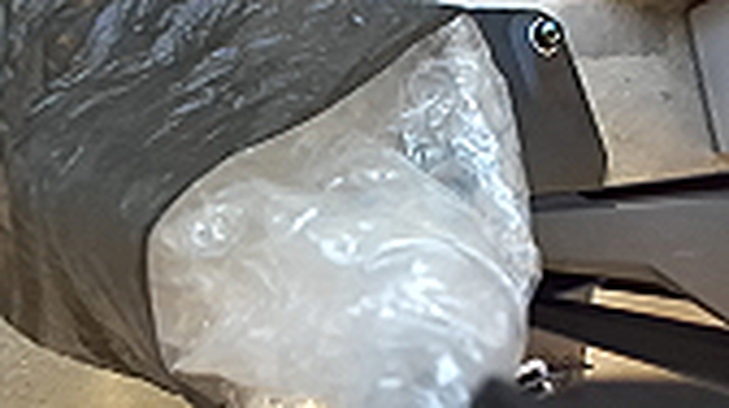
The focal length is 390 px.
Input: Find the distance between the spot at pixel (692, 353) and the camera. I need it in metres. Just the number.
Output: 0.169
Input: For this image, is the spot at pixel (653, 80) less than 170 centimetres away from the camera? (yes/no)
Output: Yes
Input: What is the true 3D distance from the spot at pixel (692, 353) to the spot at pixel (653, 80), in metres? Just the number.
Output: 1.158
